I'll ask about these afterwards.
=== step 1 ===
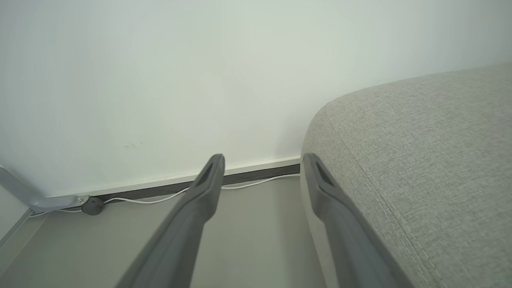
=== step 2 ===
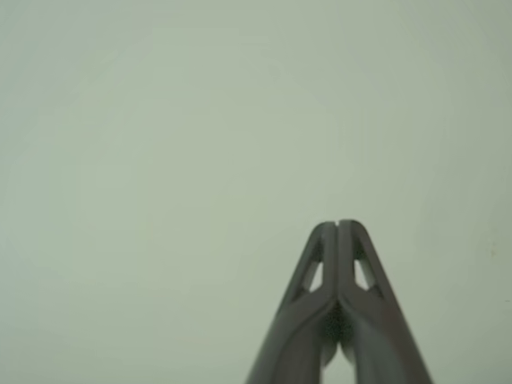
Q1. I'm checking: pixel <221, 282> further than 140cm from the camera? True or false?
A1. false

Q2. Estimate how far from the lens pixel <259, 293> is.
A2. 74.8cm

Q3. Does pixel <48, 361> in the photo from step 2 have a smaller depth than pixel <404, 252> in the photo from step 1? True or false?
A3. false

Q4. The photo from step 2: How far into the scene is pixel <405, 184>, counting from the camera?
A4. 63.1cm

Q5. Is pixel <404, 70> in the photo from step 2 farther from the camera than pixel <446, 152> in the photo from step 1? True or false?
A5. true

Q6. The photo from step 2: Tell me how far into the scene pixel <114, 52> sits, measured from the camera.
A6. 58.7cm

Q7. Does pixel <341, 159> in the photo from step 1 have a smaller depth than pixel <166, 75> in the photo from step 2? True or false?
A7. true

